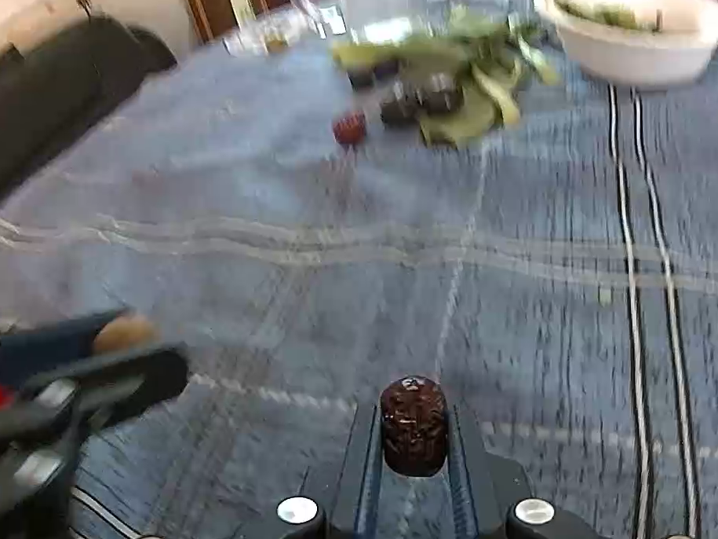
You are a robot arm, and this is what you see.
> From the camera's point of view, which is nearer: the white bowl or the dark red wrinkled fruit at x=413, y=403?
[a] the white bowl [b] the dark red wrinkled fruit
b
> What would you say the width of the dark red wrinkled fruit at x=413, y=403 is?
1.6 centimetres
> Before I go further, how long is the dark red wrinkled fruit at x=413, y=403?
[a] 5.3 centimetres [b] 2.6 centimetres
b
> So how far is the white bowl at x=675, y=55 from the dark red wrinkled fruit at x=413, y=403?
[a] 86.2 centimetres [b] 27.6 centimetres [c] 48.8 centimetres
b
